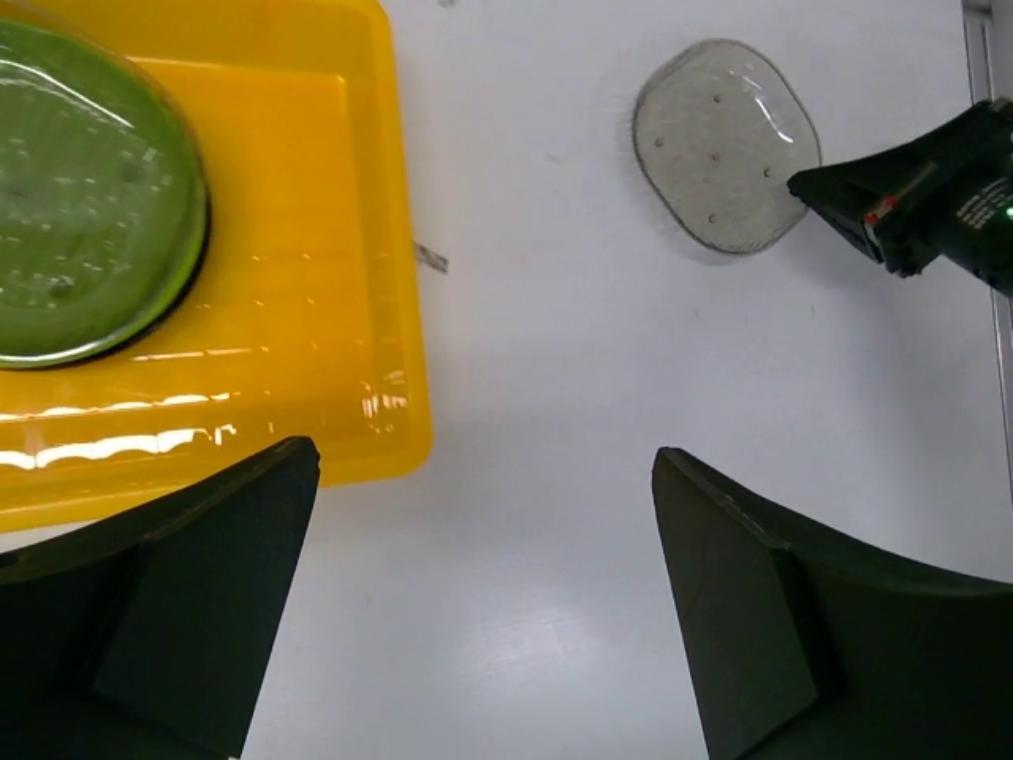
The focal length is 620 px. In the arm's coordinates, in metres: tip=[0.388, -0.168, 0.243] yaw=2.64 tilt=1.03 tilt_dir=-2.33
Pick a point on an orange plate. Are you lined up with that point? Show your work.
Orange plate: pixel (293, 339)
Where the gripper would land, going straight down: (353, 449)
Gap right in the picture: about -0.030 m
Gap up in the picture: about 0.061 m
Picture right, in the arm's axes = (cos(yaw), sin(yaw)) = (cos(2.64), sin(2.64)) = (-0.877, 0.481)
Picture up, in the arm's axes = (-sin(yaw), cos(yaw)) = (-0.481, -0.877)
Move = gap right * picture right + gap up * picture up = -0.030 * (-0.877, 0.481) + 0.061 * (-0.481, -0.877) = (-0.003, -0.068) m
New position = tip + move = (0.388, -0.168) + (-0.003, -0.068) = (0.385, -0.236) m
Distance to move = sqrt((-0.003)^2 + (-0.068)^2) = 0.068 m
Lined up (within 0.02 m)? 0.068 >= 0.02, so no
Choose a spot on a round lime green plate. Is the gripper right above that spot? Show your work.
Round lime green plate: pixel (103, 193)
Where the gripper would land, going straight down: (353, 449)
Gap right in the picture: about -0.118 m
Gap up in the picture: about 0.115 m
Picture right, in the arm's axes = (cos(yaw), sin(yaw)) = (cos(2.64), sin(2.64)) = (-0.877, 0.481)
Picture up, in the arm's axes = (-sin(yaw), cos(yaw)) = (-0.481, -0.877)
Move = gap right * picture right + gap up * picture up = -0.118 * (-0.877, 0.481) + 0.115 * (-0.481, -0.877) = (0.048, -0.158) m
New position = tip + move = (0.388, -0.168) + (0.048, -0.158) = (0.436, -0.326) m
Distance to move = sqrt(0.048^2 + (-0.158)^2) = 0.165 m
Lined up (within 0.02 m)? 0.165 >= 0.02, so no
